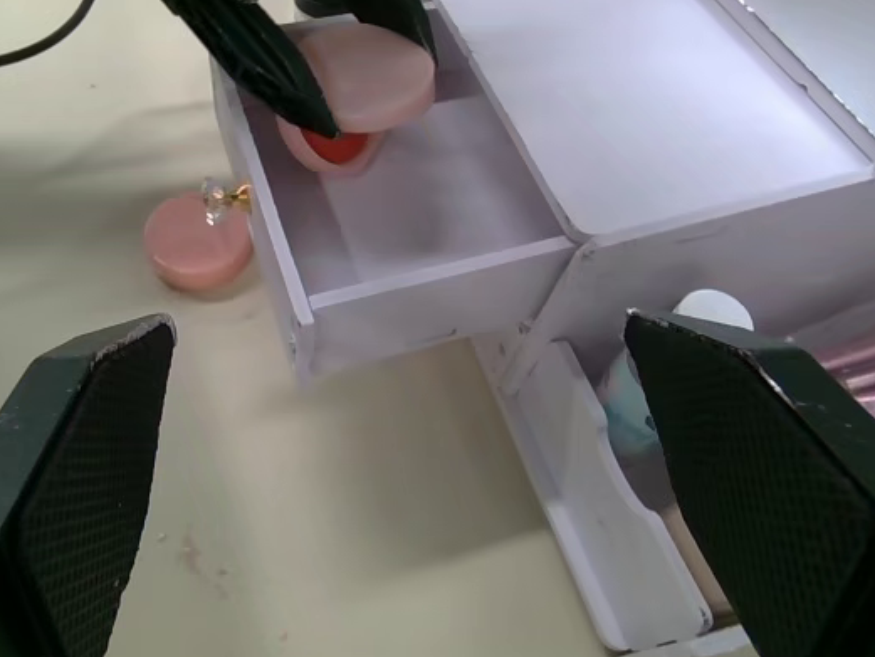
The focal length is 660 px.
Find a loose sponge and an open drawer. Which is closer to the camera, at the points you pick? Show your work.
Loose sponge: pixel (199, 242), depth ≈ 33.5 cm
Open drawer: pixel (392, 236), depth ≈ 26.0 cm
Depths: 26.0 < 33.5
Closer: open drawer
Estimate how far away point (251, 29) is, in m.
0.224
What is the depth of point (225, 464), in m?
0.285
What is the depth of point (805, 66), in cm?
26.6
